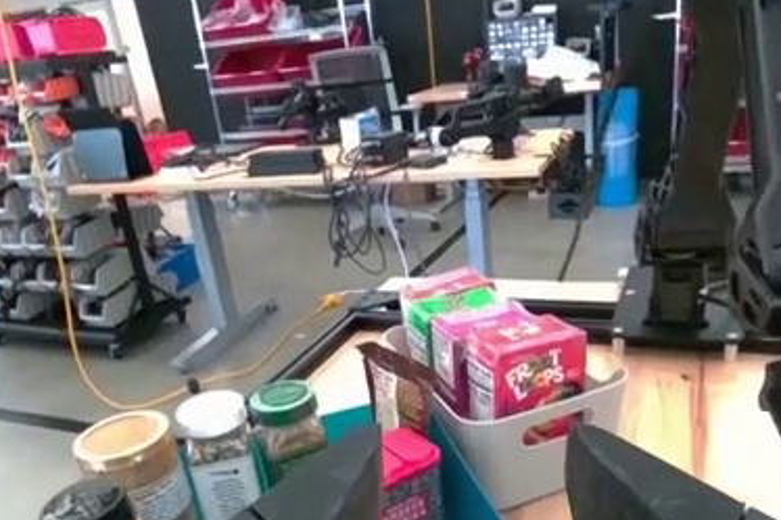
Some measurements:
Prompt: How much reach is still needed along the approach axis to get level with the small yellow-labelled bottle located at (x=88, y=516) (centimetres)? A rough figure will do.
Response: 20 centimetres.

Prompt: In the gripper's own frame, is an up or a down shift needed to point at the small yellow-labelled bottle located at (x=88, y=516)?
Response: Down.

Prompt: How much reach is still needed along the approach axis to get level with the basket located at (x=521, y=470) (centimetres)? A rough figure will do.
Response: 32 centimetres.

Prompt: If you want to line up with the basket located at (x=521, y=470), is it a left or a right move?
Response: Right.

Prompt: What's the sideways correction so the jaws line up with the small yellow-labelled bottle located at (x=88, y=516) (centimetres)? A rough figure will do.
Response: Left by 18 centimetres.

